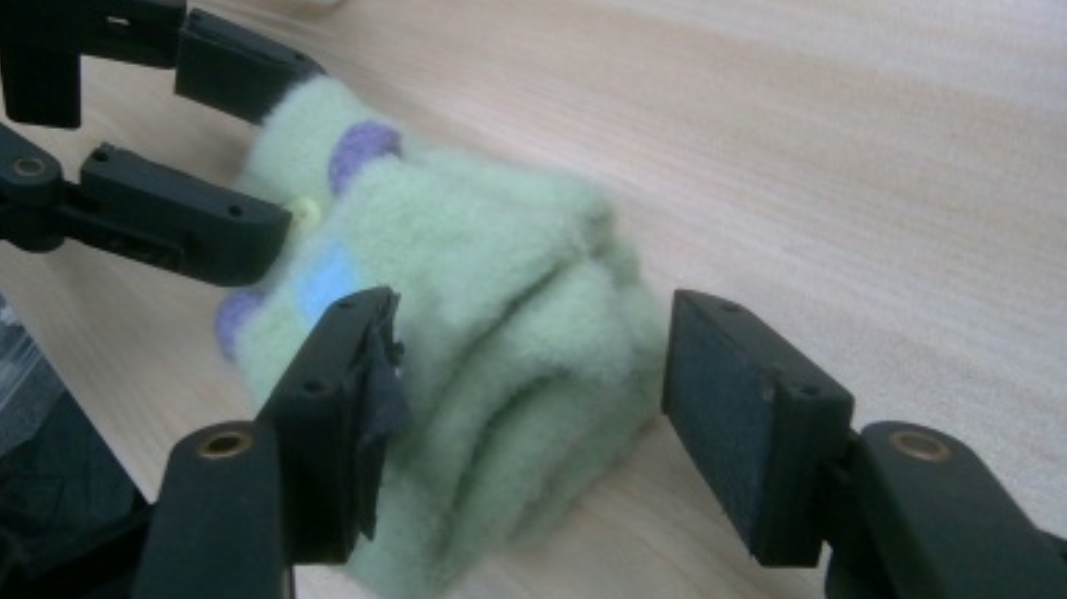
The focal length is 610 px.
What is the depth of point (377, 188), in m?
0.10
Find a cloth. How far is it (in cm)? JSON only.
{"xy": [527, 324], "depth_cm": 8.5}
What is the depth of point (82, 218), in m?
0.13
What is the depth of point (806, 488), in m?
0.07
